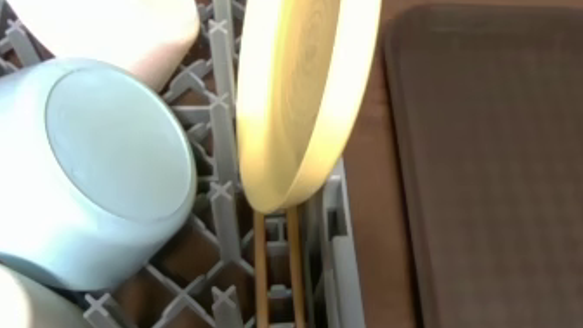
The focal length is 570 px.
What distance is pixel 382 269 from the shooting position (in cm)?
35.1

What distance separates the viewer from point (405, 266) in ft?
1.154

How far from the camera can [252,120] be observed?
0.365 meters

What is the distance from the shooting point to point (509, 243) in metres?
0.360

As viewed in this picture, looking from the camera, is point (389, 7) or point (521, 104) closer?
point (521, 104)

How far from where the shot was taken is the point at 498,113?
41.8cm

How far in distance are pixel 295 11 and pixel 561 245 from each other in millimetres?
230

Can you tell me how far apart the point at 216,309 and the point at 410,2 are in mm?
334

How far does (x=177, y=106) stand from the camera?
0.400m

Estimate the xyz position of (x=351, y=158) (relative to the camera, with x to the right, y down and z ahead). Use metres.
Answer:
(0.042, -0.003, 0.394)

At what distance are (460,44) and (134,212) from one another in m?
0.303

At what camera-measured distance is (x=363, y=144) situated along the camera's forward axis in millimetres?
400

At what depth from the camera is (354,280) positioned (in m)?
0.242

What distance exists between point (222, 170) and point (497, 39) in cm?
26.2

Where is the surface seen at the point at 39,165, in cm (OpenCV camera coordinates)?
(-10.5, 0.1, 24.8)

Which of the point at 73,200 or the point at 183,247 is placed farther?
the point at 183,247

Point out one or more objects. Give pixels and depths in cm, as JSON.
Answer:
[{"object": "plate", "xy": [307, 54], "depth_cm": 32.4}]

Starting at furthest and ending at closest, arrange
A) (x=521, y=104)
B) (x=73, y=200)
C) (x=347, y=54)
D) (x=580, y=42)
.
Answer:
(x=580, y=42) > (x=521, y=104) > (x=73, y=200) > (x=347, y=54)
